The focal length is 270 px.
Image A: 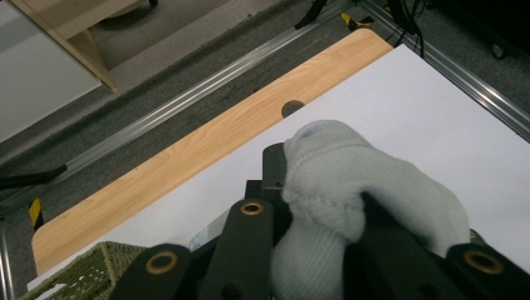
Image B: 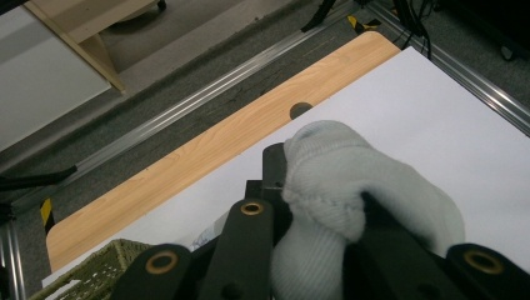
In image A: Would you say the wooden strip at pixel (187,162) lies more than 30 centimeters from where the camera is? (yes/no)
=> Yes.
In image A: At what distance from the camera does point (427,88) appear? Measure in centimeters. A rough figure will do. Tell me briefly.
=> Somewhere near 48 centimeters.
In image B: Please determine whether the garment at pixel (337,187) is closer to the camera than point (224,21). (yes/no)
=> Yes.
